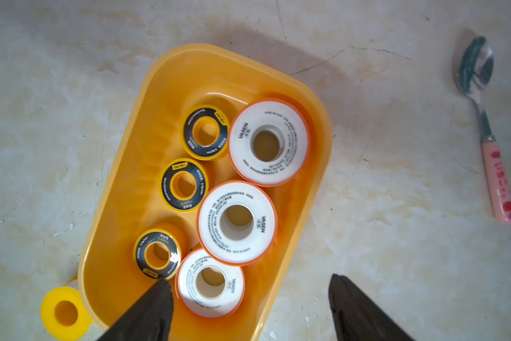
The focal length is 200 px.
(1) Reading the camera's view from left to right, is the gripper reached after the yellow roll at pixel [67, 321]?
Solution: yes
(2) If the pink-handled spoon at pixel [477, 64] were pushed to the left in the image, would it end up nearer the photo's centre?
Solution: yes
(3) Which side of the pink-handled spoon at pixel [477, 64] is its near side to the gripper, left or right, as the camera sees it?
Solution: left
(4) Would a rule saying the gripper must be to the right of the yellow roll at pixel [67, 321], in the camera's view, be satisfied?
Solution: yes
